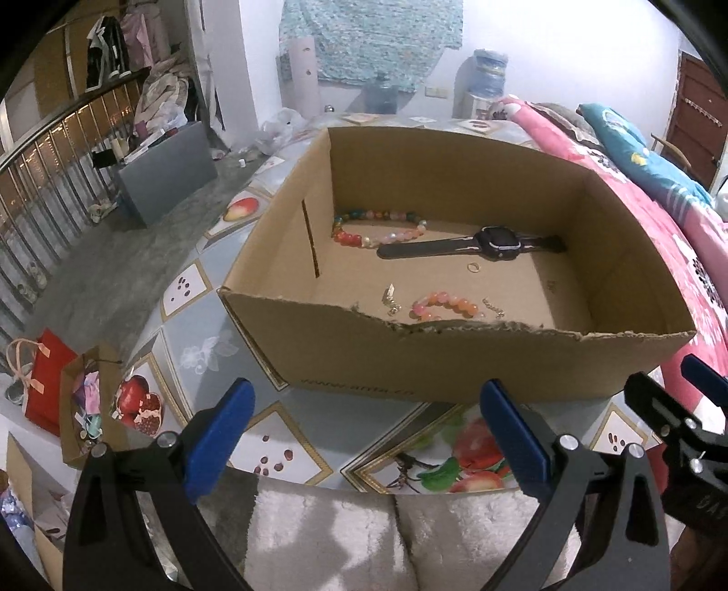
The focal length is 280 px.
From the lens, pixel (584, 329) is about 8.6 in away.
The additional distance from the camera to the smooth black watch at (473, 243), beyond the cardboard box at (455, 359), is 5.9 in.
The depth of pixel (434, 496) is 6.2 in.
The camera is separated from pixel (421, 374) by 5.8 in.
From the viewpoint of this photo, pixel (334, 447) is 6.9 in away.
The real-world distance between pixel (379, 417) and pixel (434, 496) is approximately 2.8 in.
The estimated depth of pixel (275, 529) from the camera is 5.9 in.
The vector from the cardboard box at (455, 359) to pixel (392, 453) has a length of 3.6 in.
